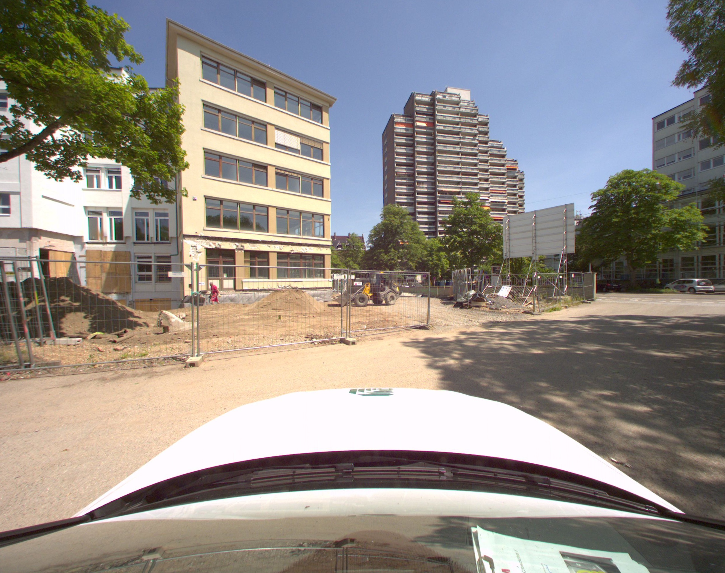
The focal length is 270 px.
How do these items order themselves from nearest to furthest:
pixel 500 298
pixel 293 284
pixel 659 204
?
1. pixel 500 298
2. pixel 293 284
3. pixel 659 204

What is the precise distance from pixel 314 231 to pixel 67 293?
23397mm

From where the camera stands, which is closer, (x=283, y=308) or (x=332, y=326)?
(x=332, y=326)

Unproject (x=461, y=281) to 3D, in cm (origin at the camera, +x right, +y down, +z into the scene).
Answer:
(664, -22, 1927)

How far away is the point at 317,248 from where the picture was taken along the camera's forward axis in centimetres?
2811

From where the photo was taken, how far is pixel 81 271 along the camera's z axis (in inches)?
971

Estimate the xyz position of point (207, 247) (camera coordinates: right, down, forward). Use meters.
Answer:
(-13.09, -3.04, 22.17)

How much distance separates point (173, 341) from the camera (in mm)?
7379

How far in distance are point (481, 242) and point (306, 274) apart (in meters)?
18.3

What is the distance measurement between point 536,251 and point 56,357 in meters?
25.1

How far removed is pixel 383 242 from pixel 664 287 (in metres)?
33.0

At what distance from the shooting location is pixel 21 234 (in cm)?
2108

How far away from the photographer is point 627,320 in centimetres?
1031

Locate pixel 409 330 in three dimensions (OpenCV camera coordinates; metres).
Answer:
(1.44, 1.53, 9.27)

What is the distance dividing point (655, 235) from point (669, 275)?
9748 millimetres

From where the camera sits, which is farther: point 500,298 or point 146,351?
point 500,298

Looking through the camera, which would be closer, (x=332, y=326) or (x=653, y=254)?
(x=332, y=326)

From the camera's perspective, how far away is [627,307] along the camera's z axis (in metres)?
14.6

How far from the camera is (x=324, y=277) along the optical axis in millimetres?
28876

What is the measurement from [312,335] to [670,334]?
10.1m

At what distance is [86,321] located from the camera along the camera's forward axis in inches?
356

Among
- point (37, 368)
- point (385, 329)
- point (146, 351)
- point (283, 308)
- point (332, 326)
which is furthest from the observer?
point (283, 308)

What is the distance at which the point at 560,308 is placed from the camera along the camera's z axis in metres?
14.3
